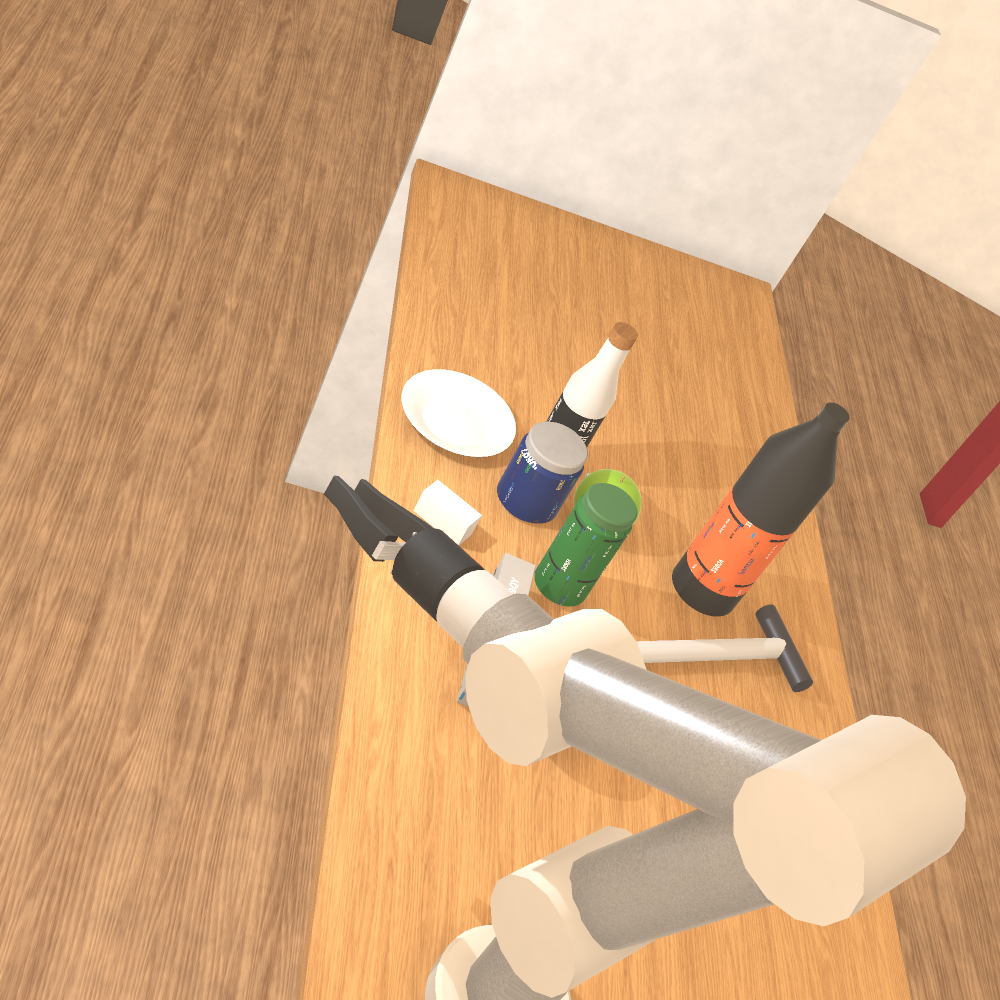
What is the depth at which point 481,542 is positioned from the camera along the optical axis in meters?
1.568

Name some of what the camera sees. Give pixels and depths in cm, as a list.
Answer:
- bottle (760, 513): 151.2 cm
- hammer (738, 649): 157.4 cm

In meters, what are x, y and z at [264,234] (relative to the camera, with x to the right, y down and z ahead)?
(-0.541, -0.610, 3.084)

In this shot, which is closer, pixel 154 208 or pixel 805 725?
pixel 805 725

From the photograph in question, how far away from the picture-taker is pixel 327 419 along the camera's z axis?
2.469 m

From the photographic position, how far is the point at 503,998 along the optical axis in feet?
3.608

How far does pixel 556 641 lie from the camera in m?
1.016

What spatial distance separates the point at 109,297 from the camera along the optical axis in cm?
274.9

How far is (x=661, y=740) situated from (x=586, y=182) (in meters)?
1.370

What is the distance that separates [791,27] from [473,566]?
1.182 meters

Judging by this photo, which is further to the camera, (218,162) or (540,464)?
(218,162)

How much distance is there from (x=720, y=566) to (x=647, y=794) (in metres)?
0.303

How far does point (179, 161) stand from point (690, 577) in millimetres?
2028

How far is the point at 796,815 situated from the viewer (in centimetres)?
78.8

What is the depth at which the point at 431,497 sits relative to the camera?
60.45 inches

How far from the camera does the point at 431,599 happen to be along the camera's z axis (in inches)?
42.92

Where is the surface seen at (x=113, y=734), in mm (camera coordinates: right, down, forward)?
(-601, 365, 2088)

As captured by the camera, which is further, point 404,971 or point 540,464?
point 540,464
